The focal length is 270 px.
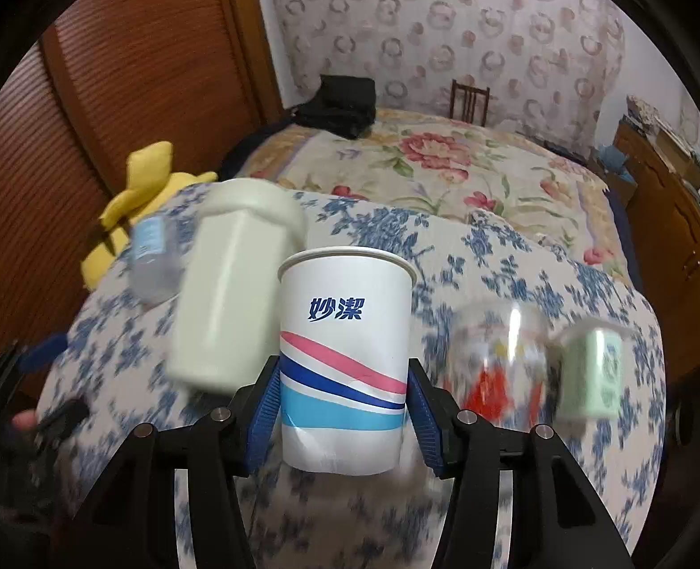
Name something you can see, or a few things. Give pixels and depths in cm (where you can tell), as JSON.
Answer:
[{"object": "white paper cup", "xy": [345, 366], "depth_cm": 9.2}, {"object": "green yogurt pot", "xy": [592, 370]}, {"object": "clear printed glass", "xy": [501, 366]}]

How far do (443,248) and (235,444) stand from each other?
21.6 cm

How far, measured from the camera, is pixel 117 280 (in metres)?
0.25

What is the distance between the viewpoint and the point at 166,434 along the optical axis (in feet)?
0.21

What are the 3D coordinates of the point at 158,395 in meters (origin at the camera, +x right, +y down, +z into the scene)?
(-0.155, 0.090, 0.170)

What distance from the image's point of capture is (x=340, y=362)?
93 mm

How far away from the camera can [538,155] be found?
2.664 ft

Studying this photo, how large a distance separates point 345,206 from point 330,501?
10.04 inches

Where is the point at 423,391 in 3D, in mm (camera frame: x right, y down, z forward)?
(27, 39, 92)

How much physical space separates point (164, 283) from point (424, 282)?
0.754 feet

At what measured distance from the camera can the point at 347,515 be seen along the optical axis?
12.1 centimetres

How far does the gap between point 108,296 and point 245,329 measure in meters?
0.26

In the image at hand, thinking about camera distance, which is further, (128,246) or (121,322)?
(128,246)

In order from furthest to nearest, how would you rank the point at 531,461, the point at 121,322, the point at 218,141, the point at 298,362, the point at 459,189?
the point at 218,141 → the point at 459,189 → the point at 121,322 → the point at 298,362 → the point at 531,461

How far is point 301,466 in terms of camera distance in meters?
0.09

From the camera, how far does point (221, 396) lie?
0.557ft

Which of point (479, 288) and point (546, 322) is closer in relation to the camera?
point (546, 322)

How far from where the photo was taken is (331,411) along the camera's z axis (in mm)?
89
